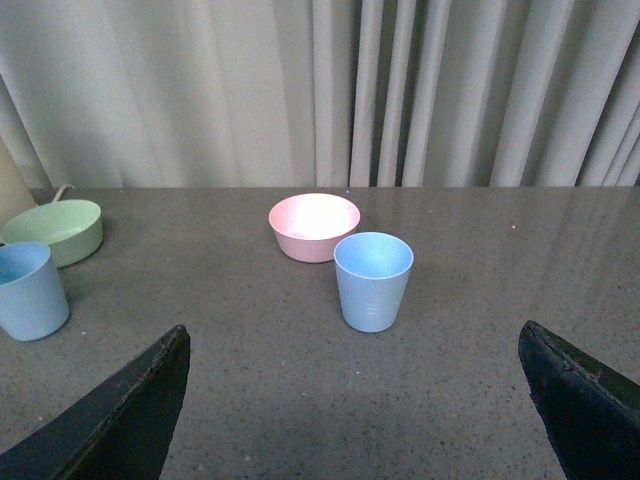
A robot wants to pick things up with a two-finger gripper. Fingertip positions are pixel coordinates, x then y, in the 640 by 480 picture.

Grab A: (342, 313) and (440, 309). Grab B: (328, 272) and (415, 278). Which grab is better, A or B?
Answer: B

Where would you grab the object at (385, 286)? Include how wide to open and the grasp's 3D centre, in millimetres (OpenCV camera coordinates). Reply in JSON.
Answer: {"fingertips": [[327, 272], [416, 279]], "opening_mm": 90, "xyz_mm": [52, 31, 404]}

